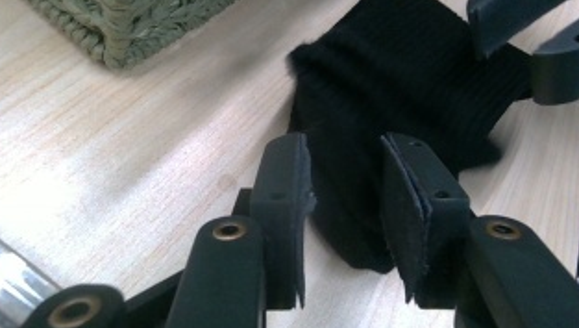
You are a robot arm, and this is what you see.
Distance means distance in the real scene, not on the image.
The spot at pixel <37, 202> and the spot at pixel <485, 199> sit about 171 millimeters from each other.
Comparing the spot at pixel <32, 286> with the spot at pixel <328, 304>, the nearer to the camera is the spot at pixel <32, 286>.
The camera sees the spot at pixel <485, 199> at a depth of 180 millimeters.
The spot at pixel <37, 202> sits 108 millimeters from the camera.
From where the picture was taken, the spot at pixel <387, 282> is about 142 millimeters away.
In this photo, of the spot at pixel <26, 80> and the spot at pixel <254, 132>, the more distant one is the spot at pixel <254, 132>.
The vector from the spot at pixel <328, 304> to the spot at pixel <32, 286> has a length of 81 millimeters.
